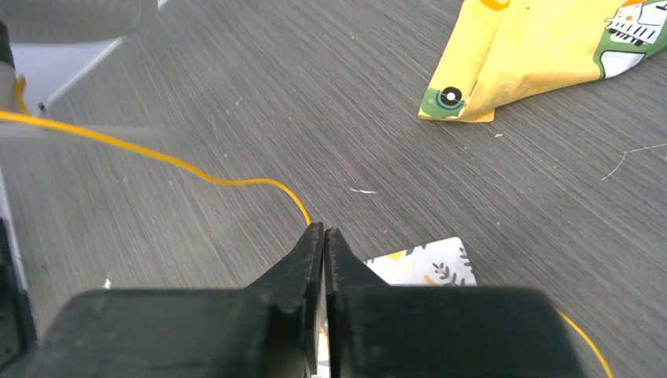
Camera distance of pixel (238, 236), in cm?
Roughly 33 centimeters.
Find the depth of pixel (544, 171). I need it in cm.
Roughly 27 centimeters.
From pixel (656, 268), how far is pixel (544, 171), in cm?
Roughly 9 centimeters.
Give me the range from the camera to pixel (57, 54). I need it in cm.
Roughly 54 centimeters.
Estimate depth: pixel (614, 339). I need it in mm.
Roughly 221 millimeters.
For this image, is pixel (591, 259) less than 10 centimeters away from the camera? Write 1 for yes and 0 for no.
0
